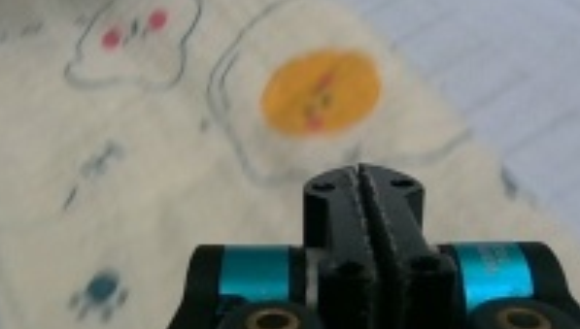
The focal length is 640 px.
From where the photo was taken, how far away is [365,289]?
3.01 inches

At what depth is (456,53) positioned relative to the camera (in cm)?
20.9

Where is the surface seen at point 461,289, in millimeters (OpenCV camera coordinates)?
(22, 16, 79)

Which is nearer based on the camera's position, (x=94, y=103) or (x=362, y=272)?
(x=362, y=272)

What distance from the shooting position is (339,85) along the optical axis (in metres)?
0.209

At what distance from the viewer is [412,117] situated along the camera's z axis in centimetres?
19.5

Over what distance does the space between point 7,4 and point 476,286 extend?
0.264 meters

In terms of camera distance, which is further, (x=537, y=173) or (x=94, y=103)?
(x=94, y=103)

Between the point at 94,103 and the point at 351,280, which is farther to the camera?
the point at 94,103

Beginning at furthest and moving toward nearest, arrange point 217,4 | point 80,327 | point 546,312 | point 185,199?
point 217,4 → point 185,199 → point 80,327 → point 546,312

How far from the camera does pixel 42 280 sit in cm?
18.7

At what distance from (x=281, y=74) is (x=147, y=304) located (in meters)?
0.090

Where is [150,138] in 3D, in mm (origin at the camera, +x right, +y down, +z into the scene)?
(-47, -9, 213)

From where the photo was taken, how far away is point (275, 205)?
18.6 cm

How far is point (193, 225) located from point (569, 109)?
11.6 centimetres

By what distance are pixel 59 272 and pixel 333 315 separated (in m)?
0.134

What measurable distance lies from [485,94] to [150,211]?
0.358 feet

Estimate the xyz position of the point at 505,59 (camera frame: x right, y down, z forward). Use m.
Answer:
(0.069, -0.033, 0.203)

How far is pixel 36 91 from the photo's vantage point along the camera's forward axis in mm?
240

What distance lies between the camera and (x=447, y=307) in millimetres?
77

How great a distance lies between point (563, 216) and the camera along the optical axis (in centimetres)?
16.6

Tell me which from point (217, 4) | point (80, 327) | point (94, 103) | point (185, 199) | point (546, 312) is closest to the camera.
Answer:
point (546, 312)

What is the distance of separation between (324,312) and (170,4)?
0.669 ft
